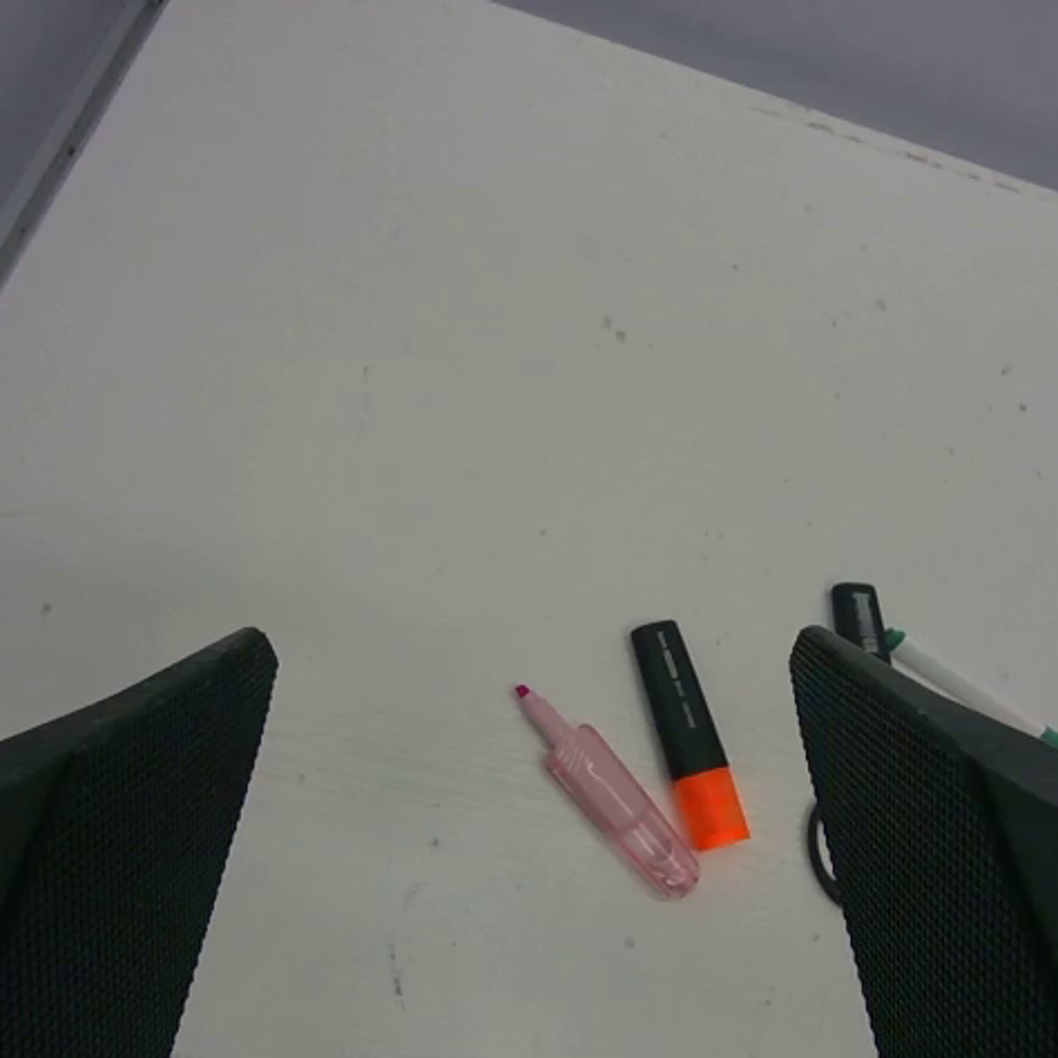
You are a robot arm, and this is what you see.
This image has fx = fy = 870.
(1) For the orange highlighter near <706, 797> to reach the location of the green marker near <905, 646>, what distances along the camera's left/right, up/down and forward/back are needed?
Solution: Right 0.112 m / up 0.059 m / forward 0.064 m
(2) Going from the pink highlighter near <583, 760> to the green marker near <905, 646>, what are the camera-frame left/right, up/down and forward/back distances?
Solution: Right 0.166 m / up 0.041 m / forward 0.067 m
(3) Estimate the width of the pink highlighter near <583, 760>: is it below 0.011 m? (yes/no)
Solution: No
